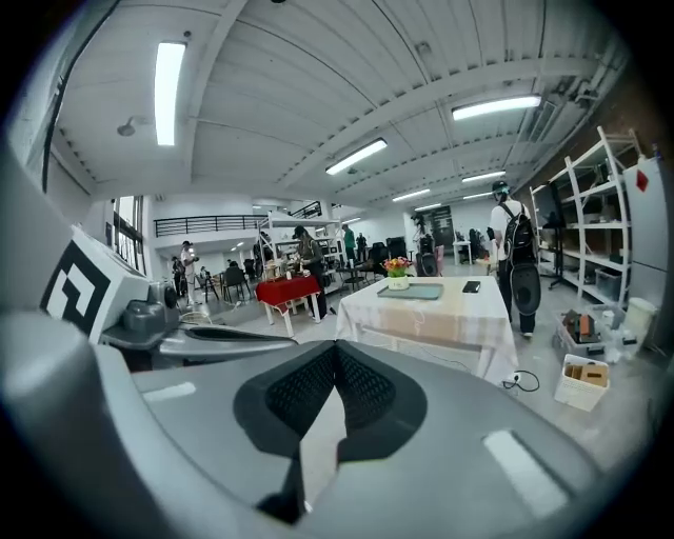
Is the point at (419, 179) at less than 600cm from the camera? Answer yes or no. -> yes
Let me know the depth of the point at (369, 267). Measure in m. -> 3.934
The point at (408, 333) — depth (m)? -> 0.645
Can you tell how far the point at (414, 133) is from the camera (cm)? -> 212.3
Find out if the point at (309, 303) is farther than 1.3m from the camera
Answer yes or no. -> yes
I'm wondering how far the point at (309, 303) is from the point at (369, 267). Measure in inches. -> 71.9
